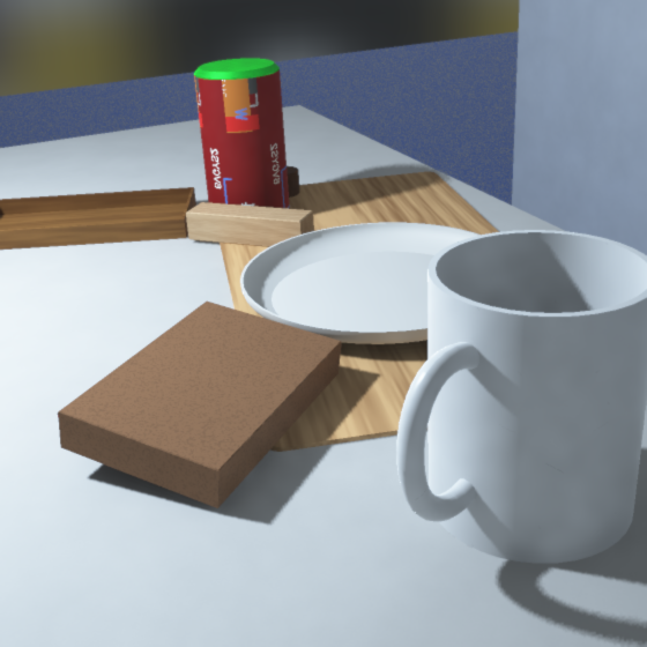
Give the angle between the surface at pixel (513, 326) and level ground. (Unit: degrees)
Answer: 90
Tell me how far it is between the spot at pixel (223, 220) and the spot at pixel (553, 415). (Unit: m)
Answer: 0.409
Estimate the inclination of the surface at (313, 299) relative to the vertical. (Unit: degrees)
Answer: 90
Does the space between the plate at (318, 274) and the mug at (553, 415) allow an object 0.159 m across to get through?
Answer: no
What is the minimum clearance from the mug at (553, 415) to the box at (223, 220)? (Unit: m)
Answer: 0.281
